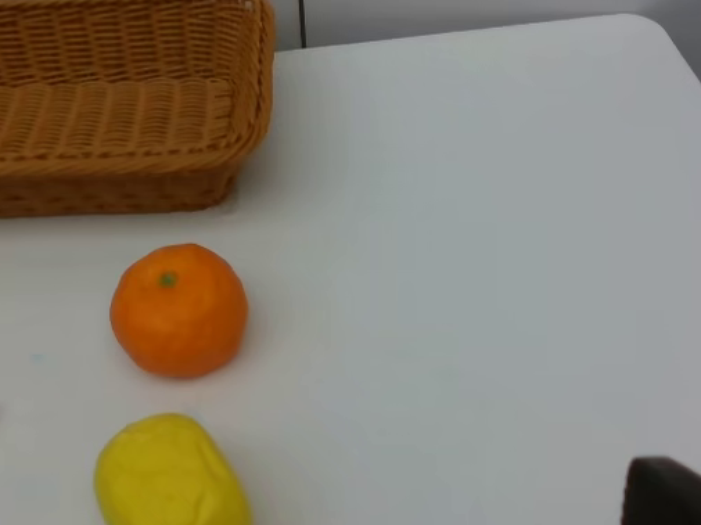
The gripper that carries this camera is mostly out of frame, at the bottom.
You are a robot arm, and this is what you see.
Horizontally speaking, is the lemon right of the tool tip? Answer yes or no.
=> No
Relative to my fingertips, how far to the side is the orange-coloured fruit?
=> Estimate: 2.1 in to the left.
